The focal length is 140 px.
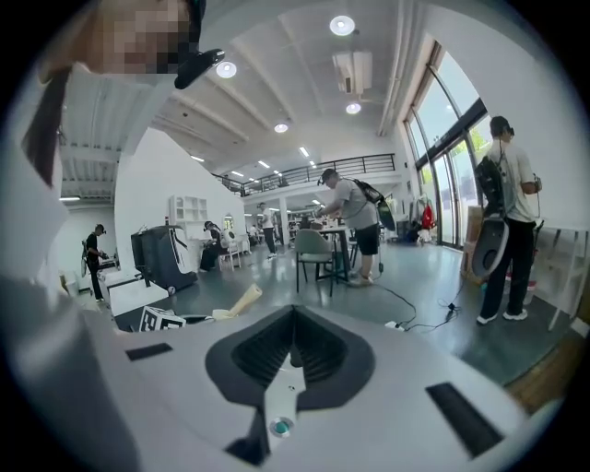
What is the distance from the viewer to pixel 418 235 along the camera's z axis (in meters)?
3.555

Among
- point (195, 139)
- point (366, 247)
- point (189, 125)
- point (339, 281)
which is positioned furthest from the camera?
point (195, 139)

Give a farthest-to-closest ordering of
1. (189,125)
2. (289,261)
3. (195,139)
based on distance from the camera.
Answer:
1. (195,139)
2. (189,125)
3. (289,261)

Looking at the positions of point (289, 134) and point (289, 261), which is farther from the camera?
point (289, 134)

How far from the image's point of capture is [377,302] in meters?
1.267

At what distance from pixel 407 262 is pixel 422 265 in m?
0.346

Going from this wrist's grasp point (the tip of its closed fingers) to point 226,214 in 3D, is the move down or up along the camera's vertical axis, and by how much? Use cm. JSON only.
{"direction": "up", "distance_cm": 70.8}

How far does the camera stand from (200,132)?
483.0 centimetres

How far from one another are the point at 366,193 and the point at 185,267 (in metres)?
2.950

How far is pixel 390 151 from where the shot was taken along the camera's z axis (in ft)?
16.308

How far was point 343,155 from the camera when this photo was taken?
5.667 metres

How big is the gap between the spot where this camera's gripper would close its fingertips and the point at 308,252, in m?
1.435

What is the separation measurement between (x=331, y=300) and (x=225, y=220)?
160.33 inches

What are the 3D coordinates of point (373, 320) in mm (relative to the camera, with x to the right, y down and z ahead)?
(659, 751, 1020)

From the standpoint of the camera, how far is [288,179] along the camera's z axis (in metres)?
6.742

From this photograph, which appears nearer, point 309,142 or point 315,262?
point 315,262

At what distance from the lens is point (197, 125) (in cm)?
444.0

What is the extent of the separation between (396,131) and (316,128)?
11.673ft

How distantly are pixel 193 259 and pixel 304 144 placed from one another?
657.6 centimetres

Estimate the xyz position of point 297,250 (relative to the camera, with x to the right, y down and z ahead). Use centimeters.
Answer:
(-1.3, 17.7, 157.1)

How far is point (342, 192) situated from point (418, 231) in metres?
3.629

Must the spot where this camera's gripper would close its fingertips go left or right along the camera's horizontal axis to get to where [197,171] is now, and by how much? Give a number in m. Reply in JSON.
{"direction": "left", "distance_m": 2.806}

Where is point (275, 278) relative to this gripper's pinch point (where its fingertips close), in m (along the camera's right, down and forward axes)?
(-0.390, 0.701, 2.187)

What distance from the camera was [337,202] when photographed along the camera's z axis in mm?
1572

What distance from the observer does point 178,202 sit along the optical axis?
267.6 cm

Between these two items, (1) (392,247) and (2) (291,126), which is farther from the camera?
(2) (291,126)

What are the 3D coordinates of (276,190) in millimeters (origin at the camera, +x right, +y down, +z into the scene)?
(-1038, -2062, 6250)
